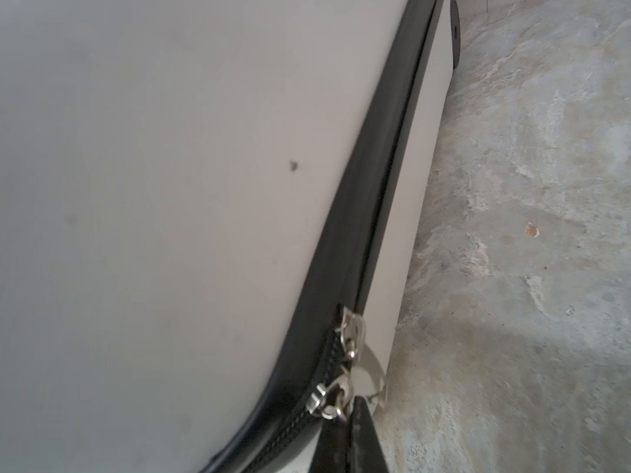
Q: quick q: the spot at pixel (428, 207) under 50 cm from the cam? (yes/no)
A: yes
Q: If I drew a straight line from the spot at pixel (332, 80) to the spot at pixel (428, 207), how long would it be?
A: 178 mm
